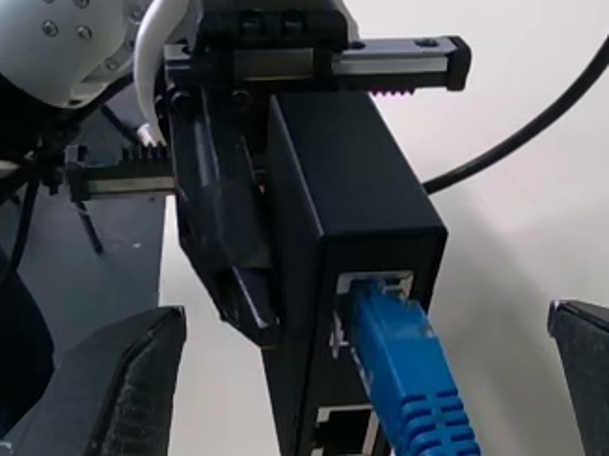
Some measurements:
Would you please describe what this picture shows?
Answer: A blue cable connector is plugged into a port on a black box, with robotic hardware around it and a pale surface behind.
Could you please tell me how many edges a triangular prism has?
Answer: A triangular prism has nine edges.
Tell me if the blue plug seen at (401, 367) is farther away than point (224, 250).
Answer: No.
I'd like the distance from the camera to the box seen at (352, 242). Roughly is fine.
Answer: 115 mm.
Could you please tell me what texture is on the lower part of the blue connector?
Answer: Raised ridges with grooves
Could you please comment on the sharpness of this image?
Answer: Slightly soft and grainy
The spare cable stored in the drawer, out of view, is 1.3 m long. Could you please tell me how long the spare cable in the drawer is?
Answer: The spare cable in the drawer is 1.3 m long.
